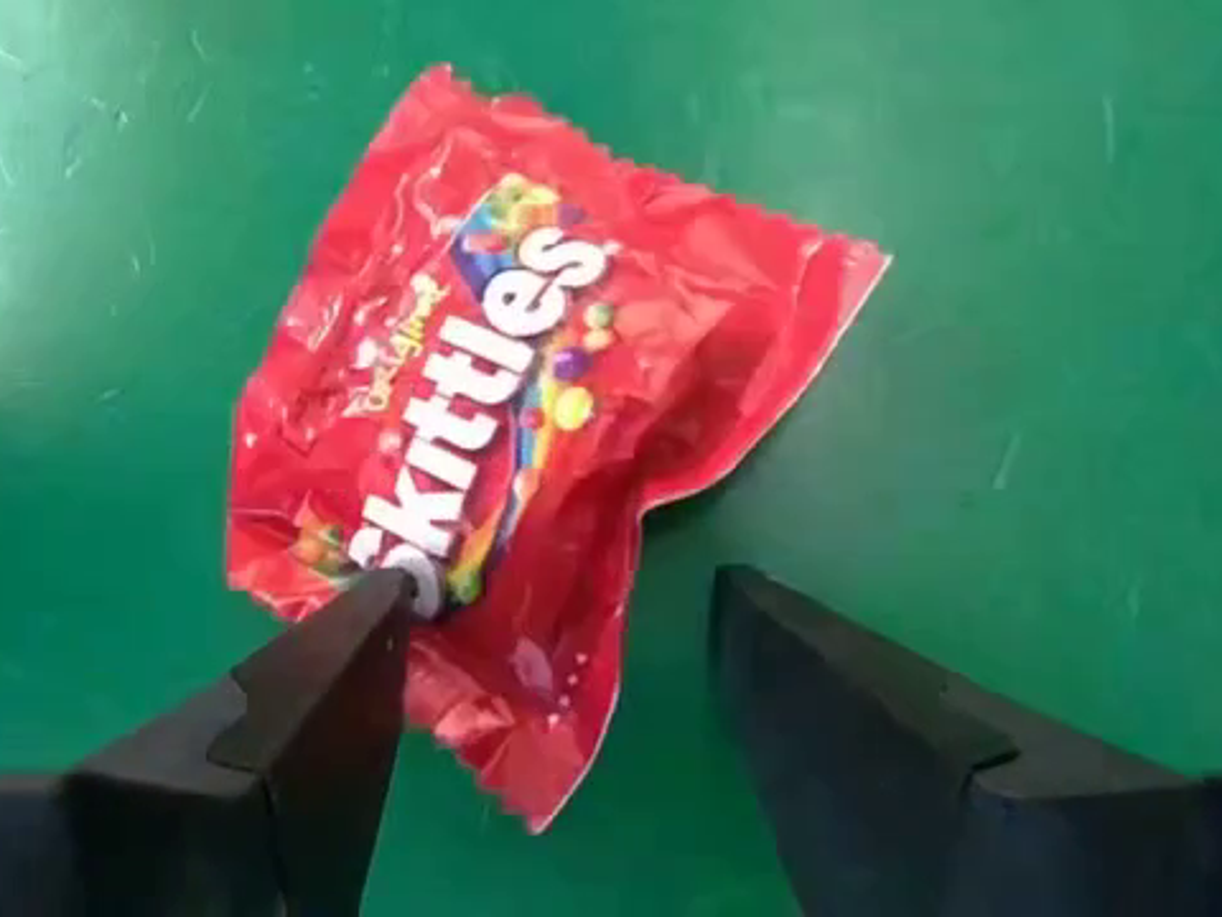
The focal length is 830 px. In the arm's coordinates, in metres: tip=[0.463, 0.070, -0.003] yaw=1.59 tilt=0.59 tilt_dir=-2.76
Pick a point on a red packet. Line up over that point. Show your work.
Red packet: at (505, 406)
Spot straight below the gripper: (573, 609)
Gap right in the picture ≈ -0.006 m
Gap up in the picture ≈ 0.024 m
Picture right, in the arm's axes = (cos(yaw), sin(yaw)) = (cos(1.59), sin(1.59)) = (-0.019, 1.000)
Picture up, in the arm's axes = (-sin(yaw), cos(yaw)) = (-1.000, -0.019)
Move = gap right × picture right + gap up × picture up = -0.006 × (-0.019, 1.000) + 0.024 × (-1.000, -0.019) = (-0.024, -0.006) m
New position = tip + move = (0.463, 0.070) + (-0.024, -0.006) = (0.439, 0.064) m
Length of the move = √((-0.024)² + (-0.006)²) = 0.025 m
Lined up already (within 0.02 m)? 0.025 ≥ 0.02, so no
